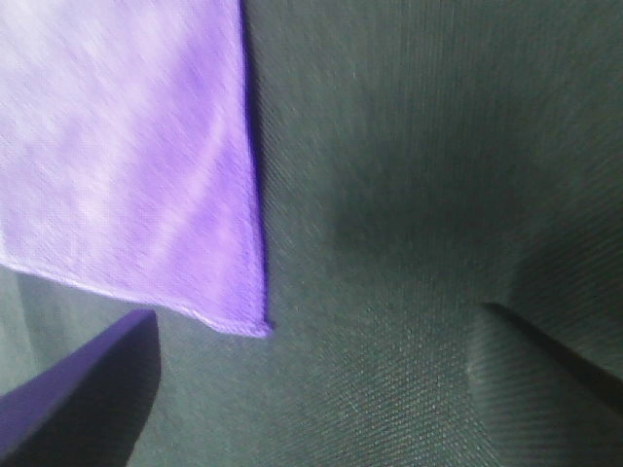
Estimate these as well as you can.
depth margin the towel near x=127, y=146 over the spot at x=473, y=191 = 3 inches
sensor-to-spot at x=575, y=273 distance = 5 inches
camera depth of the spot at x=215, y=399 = 9 inches
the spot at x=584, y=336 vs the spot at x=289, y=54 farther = The spot at x=289, y=54
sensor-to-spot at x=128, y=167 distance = 8 inches
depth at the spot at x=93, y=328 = 10 inches
